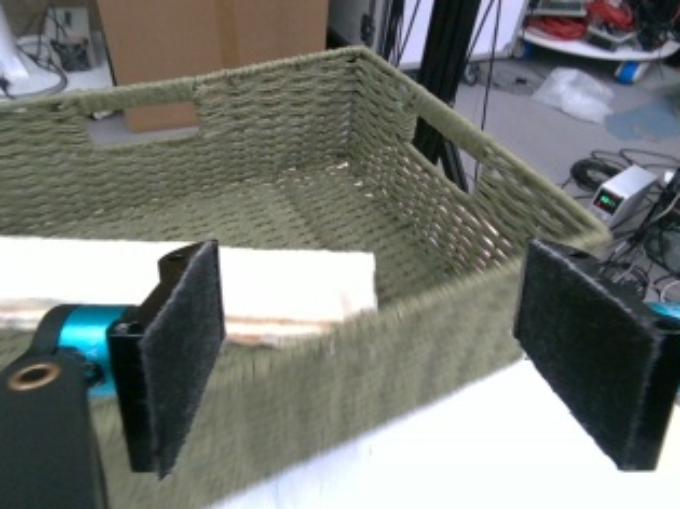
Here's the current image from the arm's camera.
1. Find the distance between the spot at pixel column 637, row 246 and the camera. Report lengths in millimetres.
About 1414 millimetres.
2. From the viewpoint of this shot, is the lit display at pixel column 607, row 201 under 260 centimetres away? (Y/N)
Y.
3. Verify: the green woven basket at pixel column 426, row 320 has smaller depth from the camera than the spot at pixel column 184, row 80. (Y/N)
Y.
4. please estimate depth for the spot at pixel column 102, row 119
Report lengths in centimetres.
The depth is 172.4 centimetres.
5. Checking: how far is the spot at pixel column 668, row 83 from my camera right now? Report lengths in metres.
That's 2.367 metres.
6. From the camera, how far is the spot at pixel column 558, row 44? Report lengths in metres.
Roughly 2.304 metres from the viewpoint.
